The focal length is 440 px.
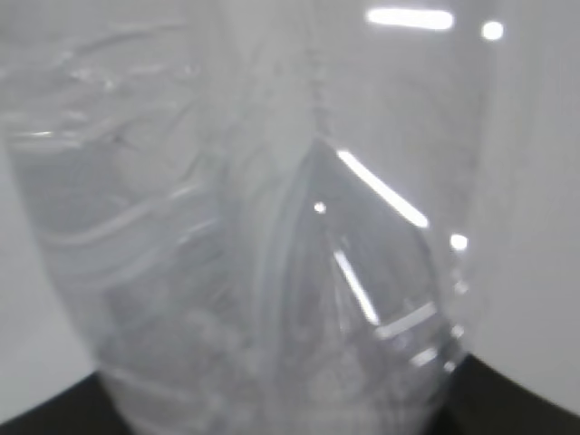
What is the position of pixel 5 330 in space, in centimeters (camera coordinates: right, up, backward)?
(-17.6, -7.9, -27.6)

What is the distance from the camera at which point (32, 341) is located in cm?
29.7

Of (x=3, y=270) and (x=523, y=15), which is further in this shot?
(x=523, y=15)

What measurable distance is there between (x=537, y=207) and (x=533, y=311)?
74 millimetres

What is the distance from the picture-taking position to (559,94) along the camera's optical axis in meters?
0.344

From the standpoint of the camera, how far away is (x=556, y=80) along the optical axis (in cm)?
34.8

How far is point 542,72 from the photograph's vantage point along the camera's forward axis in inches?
13.84

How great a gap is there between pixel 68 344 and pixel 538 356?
321 millimetres

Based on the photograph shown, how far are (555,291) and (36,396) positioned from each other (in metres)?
0.349

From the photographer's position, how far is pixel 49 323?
31.0 centimetres

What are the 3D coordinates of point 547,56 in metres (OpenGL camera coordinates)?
(0.203, 0.115, -0.356)

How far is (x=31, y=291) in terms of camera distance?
0.298 meters

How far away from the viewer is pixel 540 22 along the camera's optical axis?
36.1 cm

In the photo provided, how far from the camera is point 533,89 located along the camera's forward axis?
0.347m

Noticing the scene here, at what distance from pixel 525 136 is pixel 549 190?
0.044 m
